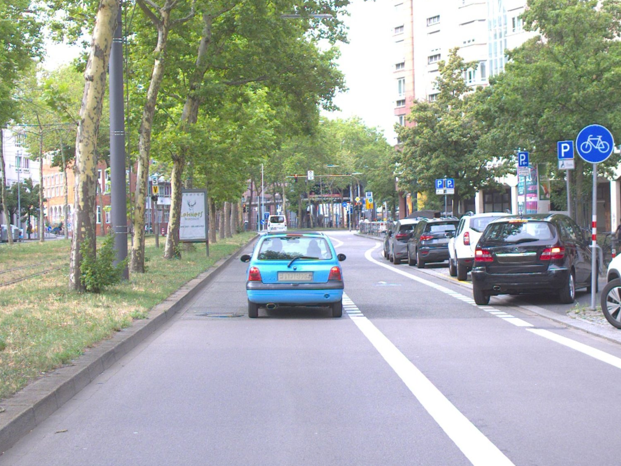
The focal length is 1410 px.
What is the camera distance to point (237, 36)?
53080 mm

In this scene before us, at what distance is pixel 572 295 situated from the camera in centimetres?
2472

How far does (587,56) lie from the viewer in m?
36.2

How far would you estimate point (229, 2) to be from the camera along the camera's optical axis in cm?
4335

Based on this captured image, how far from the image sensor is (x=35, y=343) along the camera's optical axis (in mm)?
15555

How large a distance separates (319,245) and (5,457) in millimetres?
13524

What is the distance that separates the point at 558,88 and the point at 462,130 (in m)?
32.6

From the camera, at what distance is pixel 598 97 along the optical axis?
35.3 meters

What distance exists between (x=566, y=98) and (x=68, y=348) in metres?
23.7

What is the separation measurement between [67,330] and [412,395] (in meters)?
6.49

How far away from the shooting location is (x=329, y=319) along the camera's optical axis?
72.9 feet

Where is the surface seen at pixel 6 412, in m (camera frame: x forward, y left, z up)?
(10.08, 2.18, -1.28)

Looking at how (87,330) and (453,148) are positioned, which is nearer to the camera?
(87,330)

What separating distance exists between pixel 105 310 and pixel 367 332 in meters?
4.00

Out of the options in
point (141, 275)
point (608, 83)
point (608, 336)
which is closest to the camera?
point (608, 336)

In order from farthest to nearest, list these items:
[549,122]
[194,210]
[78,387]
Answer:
[194,210], [549,122], [78,387]

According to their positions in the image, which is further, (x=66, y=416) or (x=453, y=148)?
(x=453, y=148)

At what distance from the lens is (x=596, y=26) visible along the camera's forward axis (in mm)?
42460

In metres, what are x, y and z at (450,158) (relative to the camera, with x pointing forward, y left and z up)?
(68.49, -6.76, 3.59)

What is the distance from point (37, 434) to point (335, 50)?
47.5 m

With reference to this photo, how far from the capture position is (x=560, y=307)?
23968 mm

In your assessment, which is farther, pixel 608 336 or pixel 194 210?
pixel 194 210

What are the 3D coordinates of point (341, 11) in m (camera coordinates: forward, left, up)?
(47.84, -1.05, 7.44)
